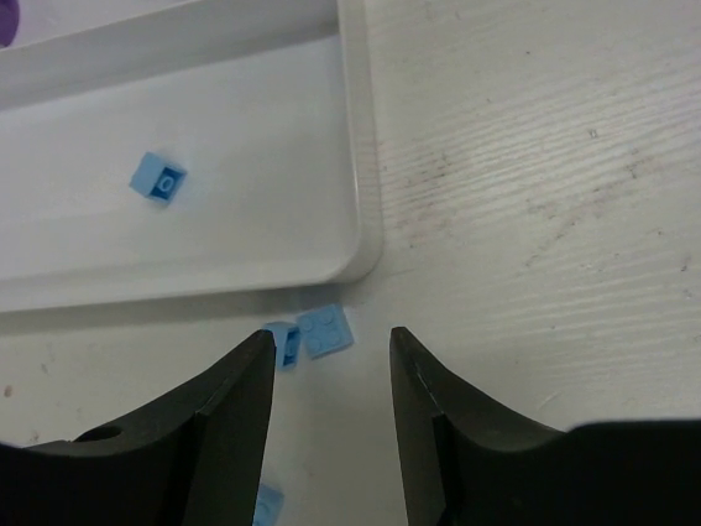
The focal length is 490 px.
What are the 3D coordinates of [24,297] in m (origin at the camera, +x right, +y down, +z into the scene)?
(-0.152, 0.016, 0.224)

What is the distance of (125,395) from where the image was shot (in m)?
0.21

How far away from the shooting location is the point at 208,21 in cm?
18.2

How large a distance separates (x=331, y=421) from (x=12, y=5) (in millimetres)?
236

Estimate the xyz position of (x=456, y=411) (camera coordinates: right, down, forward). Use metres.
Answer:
(0.018, 0.026, 0.083)

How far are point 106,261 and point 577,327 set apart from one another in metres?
0.19

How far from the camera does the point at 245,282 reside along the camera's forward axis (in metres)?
0.20

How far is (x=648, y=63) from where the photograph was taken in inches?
6.45

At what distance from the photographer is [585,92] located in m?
0.17

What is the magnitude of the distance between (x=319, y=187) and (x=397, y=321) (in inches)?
2.33

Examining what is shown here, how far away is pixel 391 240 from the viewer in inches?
7.22

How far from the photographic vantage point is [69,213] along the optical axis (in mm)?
218

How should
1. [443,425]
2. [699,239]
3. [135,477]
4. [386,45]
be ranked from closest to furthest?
1. [135,477]
2. [443,425]
3. [699,239]
4. [386,45]

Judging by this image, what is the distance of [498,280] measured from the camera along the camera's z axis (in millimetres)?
173

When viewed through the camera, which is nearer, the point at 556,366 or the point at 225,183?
the point at 556,366

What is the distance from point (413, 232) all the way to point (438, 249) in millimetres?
11

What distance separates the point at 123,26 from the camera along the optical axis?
18.2 centimetres

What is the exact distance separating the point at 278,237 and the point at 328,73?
0.07 m

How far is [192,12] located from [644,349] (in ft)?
0.64

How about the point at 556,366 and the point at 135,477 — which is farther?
the point at 556,366

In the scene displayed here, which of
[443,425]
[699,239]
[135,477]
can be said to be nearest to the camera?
[135,477]

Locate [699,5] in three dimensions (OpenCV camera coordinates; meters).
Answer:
(0.114, -0.084, 0.161)

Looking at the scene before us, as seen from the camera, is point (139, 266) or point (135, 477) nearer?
point (135, 477)
